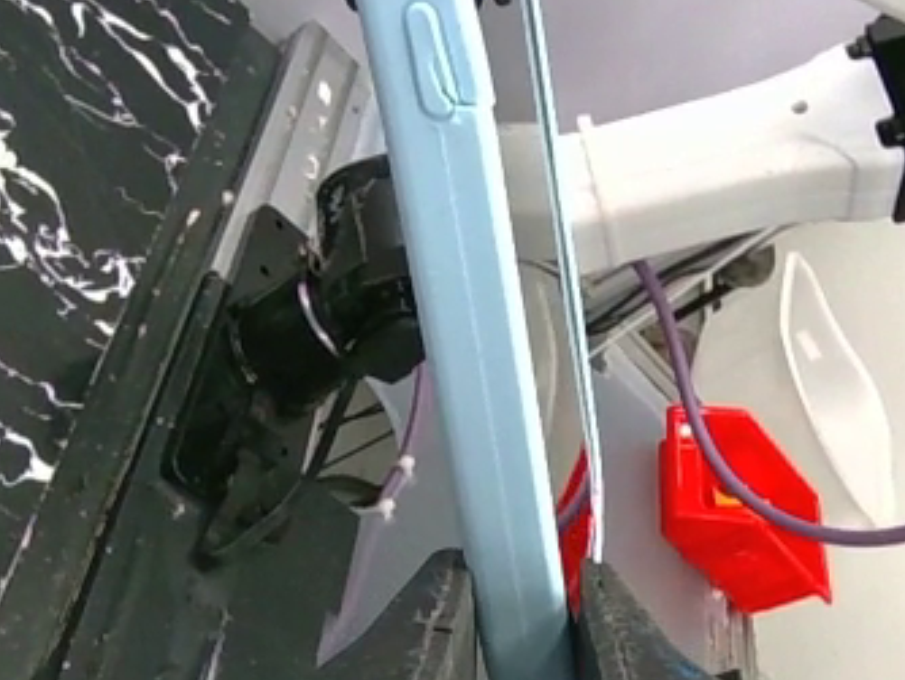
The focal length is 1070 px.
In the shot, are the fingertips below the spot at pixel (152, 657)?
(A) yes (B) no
B
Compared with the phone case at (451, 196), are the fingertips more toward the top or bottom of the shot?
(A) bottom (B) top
A
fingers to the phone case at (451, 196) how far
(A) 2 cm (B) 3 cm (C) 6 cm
C
